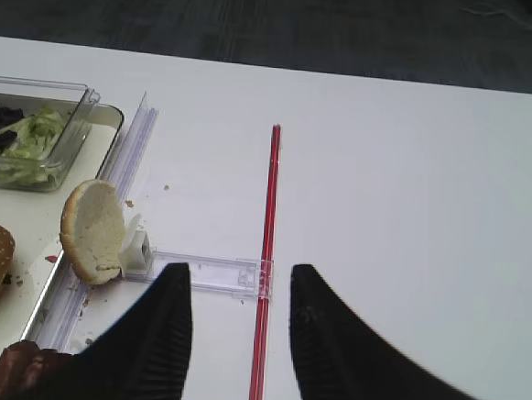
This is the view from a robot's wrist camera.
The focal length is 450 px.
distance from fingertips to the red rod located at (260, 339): 4 centimetres
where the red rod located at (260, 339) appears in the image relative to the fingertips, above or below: below
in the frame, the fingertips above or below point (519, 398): above
